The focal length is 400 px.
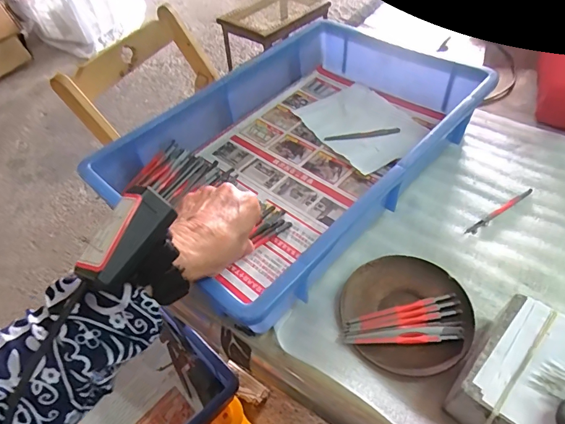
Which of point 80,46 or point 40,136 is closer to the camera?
point 40,136

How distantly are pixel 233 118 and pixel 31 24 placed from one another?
70.73 inches

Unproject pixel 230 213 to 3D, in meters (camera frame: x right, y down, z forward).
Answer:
(-0.044, 0.001, 0.332)

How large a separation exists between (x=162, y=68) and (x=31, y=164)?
67.9cm

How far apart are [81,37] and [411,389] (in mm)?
2191

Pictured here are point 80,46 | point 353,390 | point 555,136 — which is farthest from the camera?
point 80,46

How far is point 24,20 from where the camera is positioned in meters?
1.790

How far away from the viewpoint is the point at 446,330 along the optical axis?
0.347 metres

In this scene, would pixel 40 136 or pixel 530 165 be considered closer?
pixel 530 165

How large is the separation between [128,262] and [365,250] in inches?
9.75

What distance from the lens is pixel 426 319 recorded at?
1.167 feet

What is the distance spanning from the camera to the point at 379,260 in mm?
400

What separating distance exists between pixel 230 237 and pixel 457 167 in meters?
0.316

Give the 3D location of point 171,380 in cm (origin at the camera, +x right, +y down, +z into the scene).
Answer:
(-17.9, 27.1, 63.8)

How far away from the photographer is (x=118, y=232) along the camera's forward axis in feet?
0.820

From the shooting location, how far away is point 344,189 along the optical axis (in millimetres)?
478

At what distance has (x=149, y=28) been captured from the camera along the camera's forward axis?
85.3 cm

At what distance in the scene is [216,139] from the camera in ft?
1.814

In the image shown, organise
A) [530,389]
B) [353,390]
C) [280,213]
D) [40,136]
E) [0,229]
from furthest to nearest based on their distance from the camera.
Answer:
[40,136]
[0,229]
[280,213]
[353,390]
[530,389]

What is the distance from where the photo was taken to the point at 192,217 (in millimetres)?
324

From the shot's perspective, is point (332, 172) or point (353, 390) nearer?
point (353, 390)

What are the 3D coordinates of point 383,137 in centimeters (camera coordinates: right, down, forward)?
(13.6, -10.0, 53.1)

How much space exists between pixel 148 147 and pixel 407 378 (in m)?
0.375
